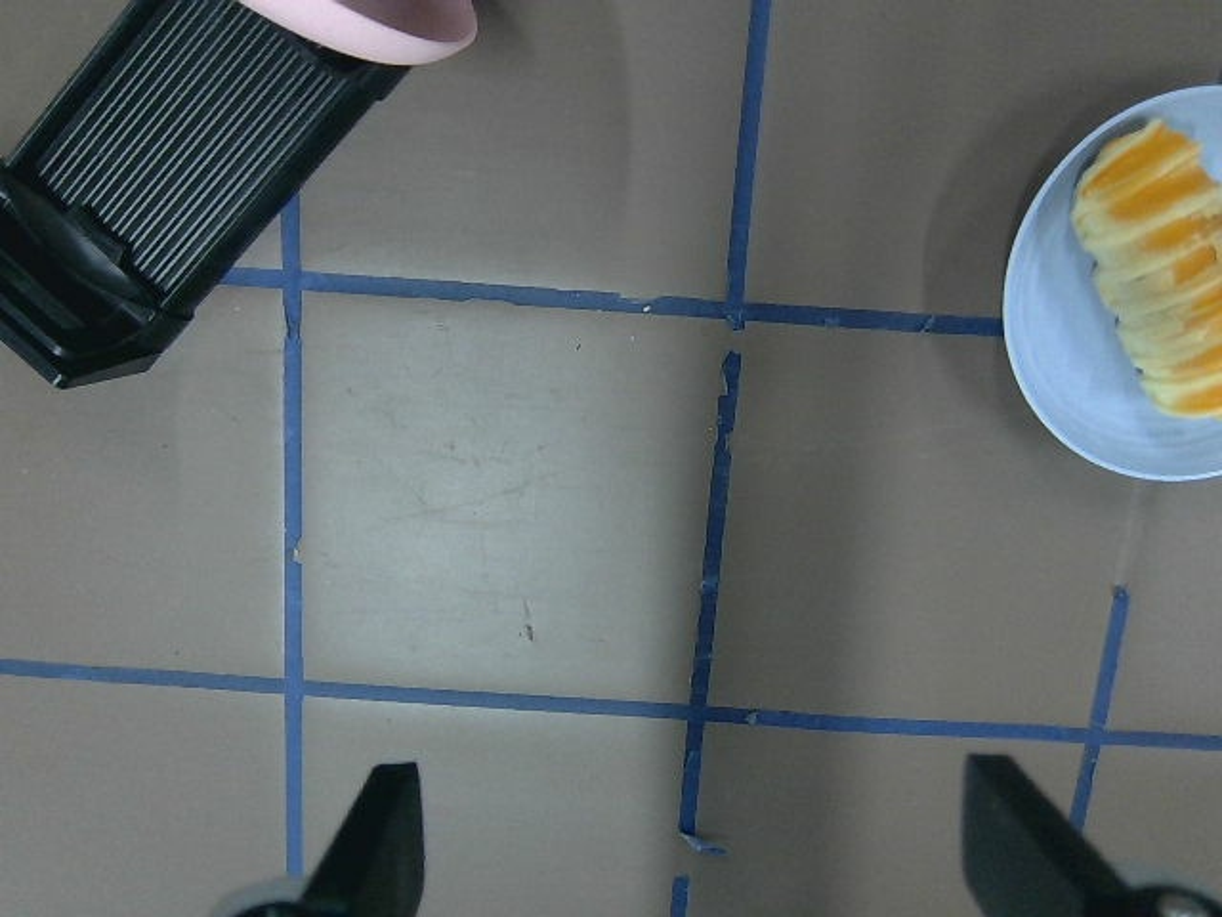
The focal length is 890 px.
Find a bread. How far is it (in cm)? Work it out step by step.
Pixel: (1148, 201)
Opposite edges: (1146, 125), (1146, 392)
Size in pixels = 392 − 125 = 267 px
Actual size ≈ 13.4 cm
Distance from the camera = focal length × actual size / size in pixels = 890 × 13.4 / 267 = 44.7 cm
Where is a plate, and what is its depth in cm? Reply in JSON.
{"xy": [1075, 373], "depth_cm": 48.2}
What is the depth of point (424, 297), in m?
0.48
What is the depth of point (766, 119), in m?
0.46
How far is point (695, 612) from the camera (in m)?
0.52
